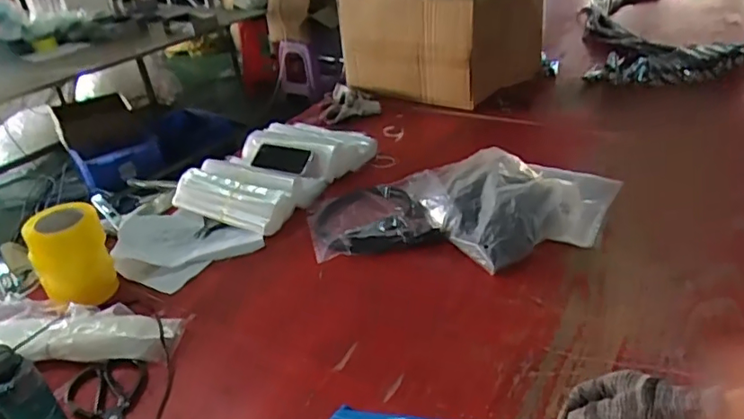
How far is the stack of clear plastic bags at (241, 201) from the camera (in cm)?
123.0
